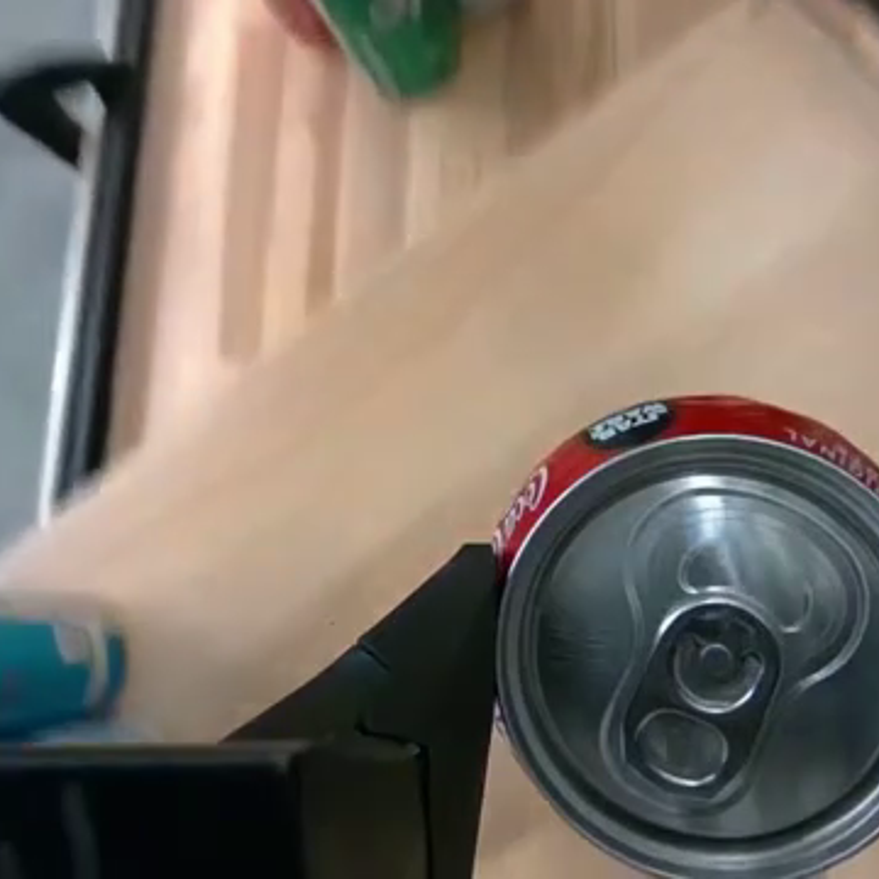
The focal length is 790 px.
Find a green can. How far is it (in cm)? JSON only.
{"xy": [423, 59], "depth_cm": 44.8}
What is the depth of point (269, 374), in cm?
30.3
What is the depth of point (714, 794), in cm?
9.5
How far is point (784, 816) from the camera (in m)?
0.094
